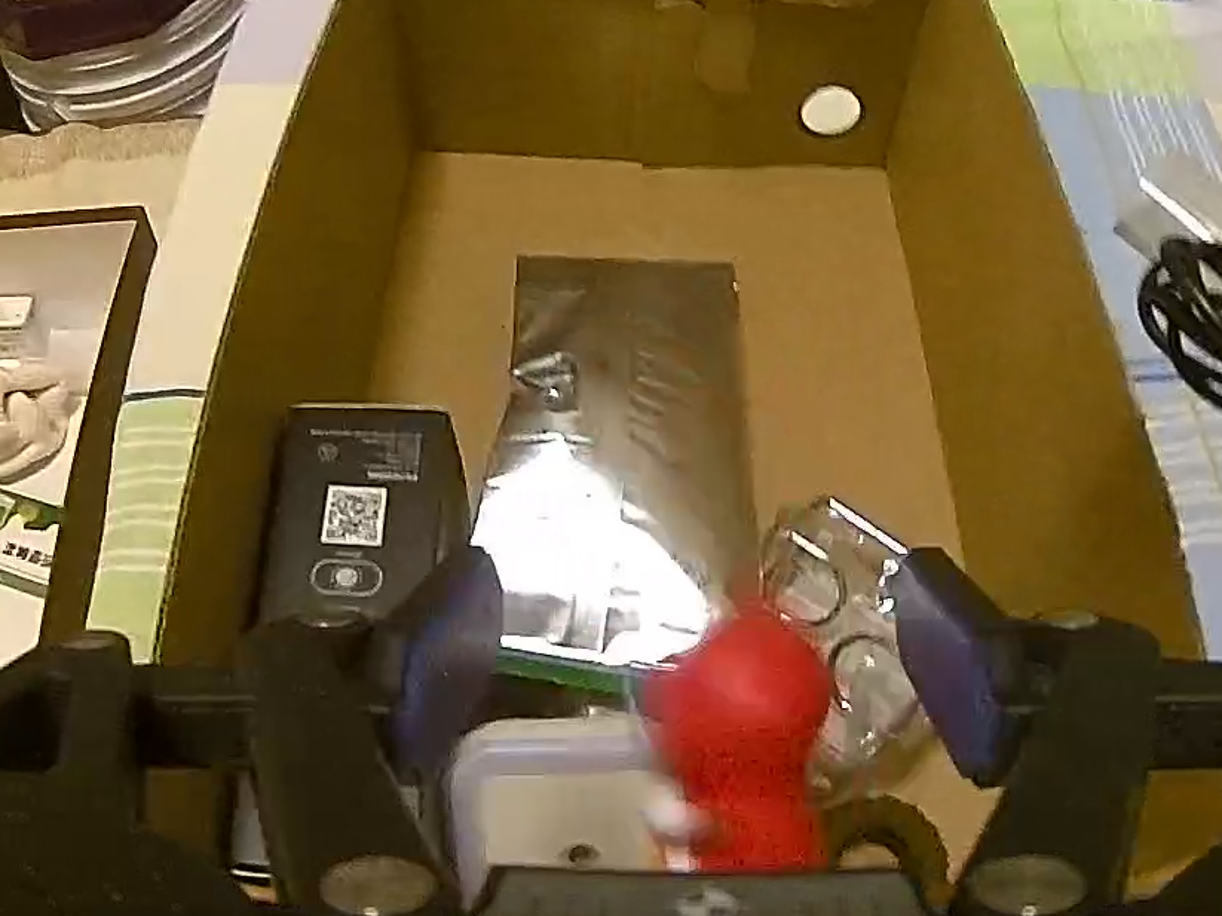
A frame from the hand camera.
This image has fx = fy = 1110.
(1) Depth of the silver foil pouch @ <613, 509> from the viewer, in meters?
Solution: Roughly 0.307 m from the viewpoint.
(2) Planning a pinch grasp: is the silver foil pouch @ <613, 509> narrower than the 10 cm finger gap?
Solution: Yes.
